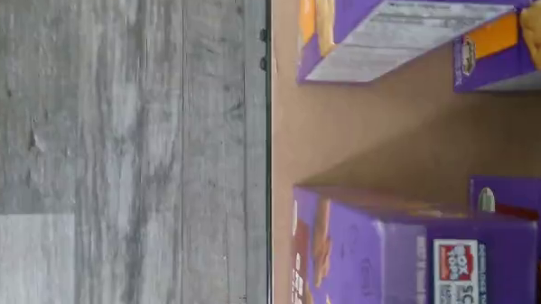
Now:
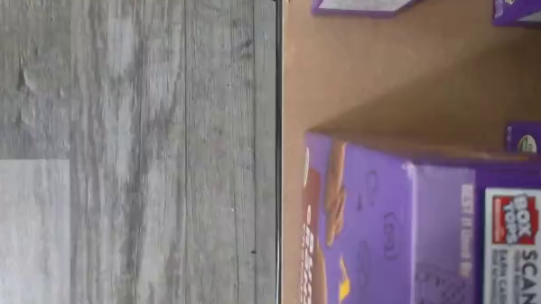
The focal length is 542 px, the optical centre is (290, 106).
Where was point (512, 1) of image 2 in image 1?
[468, 73]
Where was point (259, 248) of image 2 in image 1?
[250, 293]
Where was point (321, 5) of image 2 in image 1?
[305, 78]
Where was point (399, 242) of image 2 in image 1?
[373, 281]
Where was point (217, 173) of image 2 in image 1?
[210, 224]
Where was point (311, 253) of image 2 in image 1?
[300, 296]
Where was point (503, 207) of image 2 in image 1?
[447, 253]
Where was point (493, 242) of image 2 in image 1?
[440, 279]
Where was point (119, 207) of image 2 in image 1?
[120, 257]
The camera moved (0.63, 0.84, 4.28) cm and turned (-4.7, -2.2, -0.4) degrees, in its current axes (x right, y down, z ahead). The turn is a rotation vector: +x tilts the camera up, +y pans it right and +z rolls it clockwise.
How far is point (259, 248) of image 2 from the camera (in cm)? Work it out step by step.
Same point in image 1: (250, 293)
Lens distortion: small
With the camera's turn undone = (250, 293) rotated by (4.7, 2.2, 0.4) degrees = (270, 244)
Shift in x = 270 - 259 = 11 px
Pixels from centre = 270 - 290 = -20 px
Depth = (focal length * move right - pixels from centre * move ahead) / shift = (542 * 0.63 - (-20) * 4.28) / 11 = (341.46 - (-85.6)) / 11 = 427.06 / 11 = 38.8 cm
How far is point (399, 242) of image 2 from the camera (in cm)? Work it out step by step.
Same point in image 1: (373, 281)
Lens distortion: small
With the camera's turn undone = (373, 281) rotated by (4.7, 2.2, 0.4) degrees = (391, 235)
Shift in x = 391 - 399 = -8 px, too small to triangulate
Depth ~ 11.9 cm
